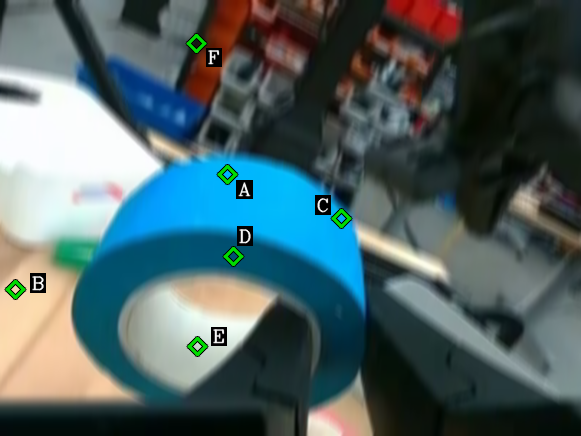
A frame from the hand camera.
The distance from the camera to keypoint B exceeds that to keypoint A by 26.4cm.
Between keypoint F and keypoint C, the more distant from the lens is keypoint F.
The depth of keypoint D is 8.2cm.
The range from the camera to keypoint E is 11.8cm.
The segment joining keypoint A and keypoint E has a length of 5.0cm.
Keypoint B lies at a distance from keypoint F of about 231.3cm.
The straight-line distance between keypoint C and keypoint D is 3.0cm.
